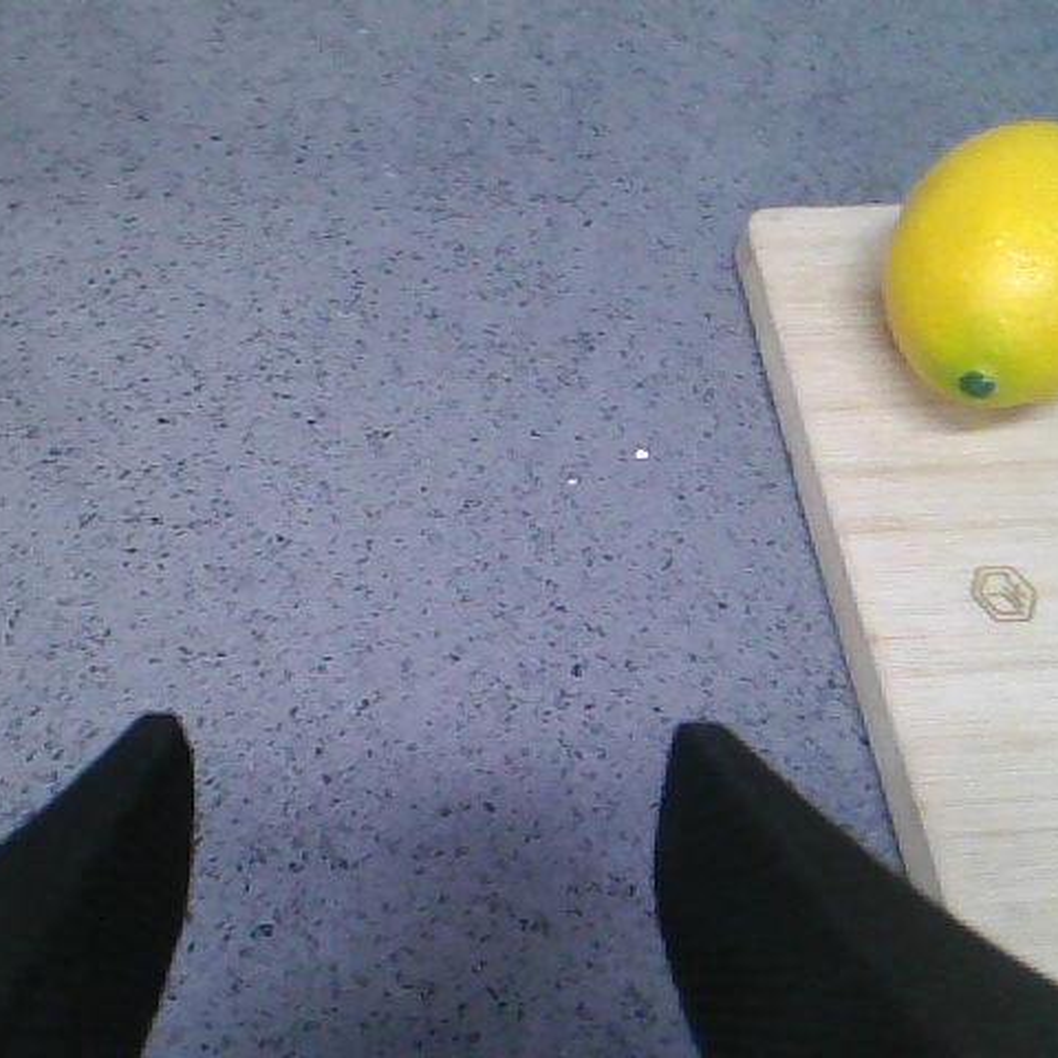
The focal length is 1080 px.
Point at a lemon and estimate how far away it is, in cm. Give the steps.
Position in the image: (1015, 243)
Edge pixels: (1011, 124), (1011, 404)
Size in the image = 404 − 124 = 280 px
Real size ≈ 7.5 cm
Distance from the camera = focal length × real size ÷ size in the image = 1080 × 7.5 ÷ 280 = 28.9 cm
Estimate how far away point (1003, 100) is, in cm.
41.1
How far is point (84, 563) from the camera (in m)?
0.302
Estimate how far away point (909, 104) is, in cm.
40.7
